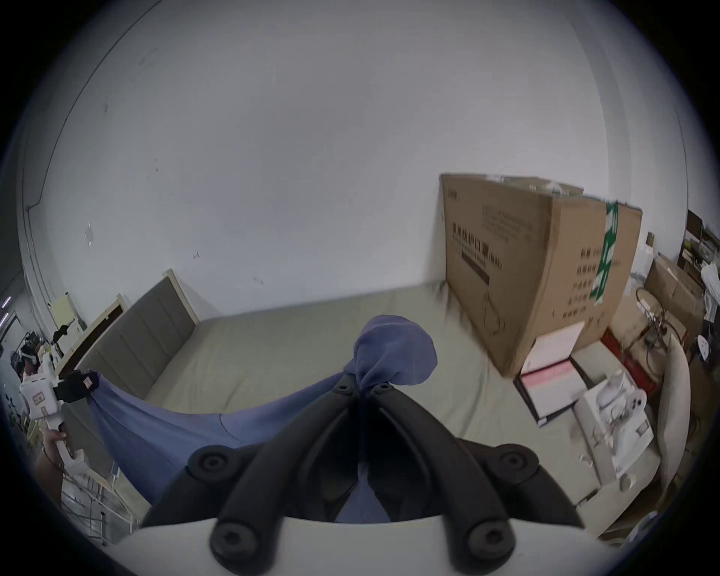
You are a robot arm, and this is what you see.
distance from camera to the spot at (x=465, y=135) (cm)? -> ~68.0 centimeters
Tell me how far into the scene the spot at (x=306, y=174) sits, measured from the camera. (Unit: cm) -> ~77.8 centimeters
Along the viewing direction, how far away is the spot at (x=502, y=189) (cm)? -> ~40.5 centimeters
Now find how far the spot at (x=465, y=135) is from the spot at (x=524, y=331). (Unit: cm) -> ~80.3 centimeters
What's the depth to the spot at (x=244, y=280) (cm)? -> ~101.0 centimeters
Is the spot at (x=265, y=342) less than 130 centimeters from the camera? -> yes
